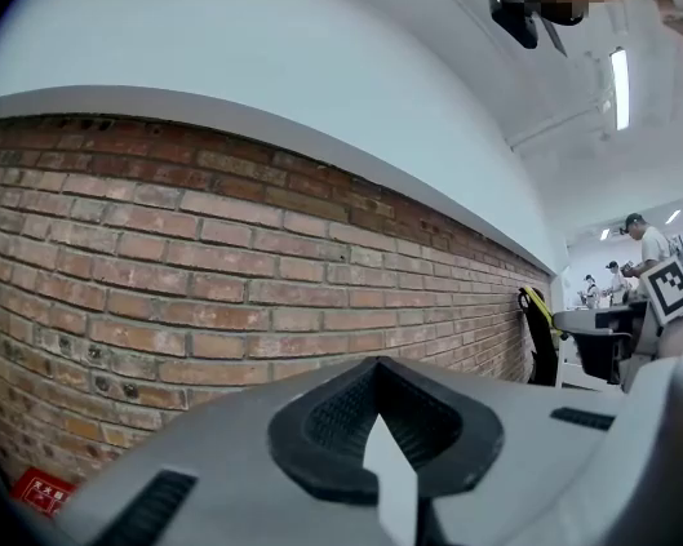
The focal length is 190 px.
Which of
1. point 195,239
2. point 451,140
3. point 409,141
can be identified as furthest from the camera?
point 451,140

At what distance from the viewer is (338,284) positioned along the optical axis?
1.656ft

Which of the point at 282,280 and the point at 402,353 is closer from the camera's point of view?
the point at 282,280

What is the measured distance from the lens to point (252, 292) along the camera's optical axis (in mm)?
412

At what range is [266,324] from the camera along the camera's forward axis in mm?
417

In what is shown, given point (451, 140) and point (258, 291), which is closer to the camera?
point (258, 291)

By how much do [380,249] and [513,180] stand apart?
1.592 m

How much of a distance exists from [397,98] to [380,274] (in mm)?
640

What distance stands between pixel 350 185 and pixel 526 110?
265.2cm

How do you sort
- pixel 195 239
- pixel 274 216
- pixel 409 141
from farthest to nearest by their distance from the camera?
pixel 409 141 > pixel 274 216 > pixel 195 239

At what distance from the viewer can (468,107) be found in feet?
3.095

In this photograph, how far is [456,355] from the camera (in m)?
0.677

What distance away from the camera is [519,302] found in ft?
3.377

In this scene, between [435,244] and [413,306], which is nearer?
[413,306]

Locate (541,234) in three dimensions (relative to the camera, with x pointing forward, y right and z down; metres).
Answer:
(1.463, 2.205, -0.397)

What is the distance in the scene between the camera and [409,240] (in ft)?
2.104

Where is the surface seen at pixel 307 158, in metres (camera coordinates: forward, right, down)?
(0.506, -0.104, -0.326)

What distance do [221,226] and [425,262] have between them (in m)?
0.633

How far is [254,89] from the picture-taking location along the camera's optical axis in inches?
12.09

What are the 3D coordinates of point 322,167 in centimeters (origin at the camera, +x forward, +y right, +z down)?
(52.3, -6.3, -30.7)

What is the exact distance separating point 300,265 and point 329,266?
3.01 inches

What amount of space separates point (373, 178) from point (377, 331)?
445 millimetres

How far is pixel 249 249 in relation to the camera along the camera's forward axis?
0.421m
